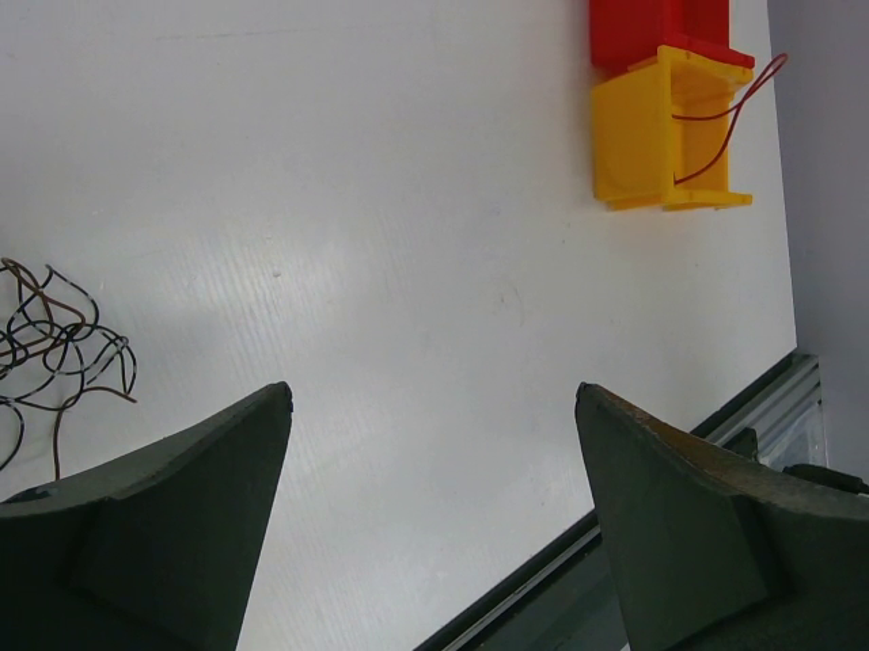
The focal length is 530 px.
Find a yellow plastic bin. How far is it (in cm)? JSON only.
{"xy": [646, 149], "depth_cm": 42.9}
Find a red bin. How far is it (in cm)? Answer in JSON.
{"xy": [629, 27], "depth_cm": 43.2}
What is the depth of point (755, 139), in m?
0.64
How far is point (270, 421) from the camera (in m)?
0.13
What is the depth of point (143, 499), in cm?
7.5
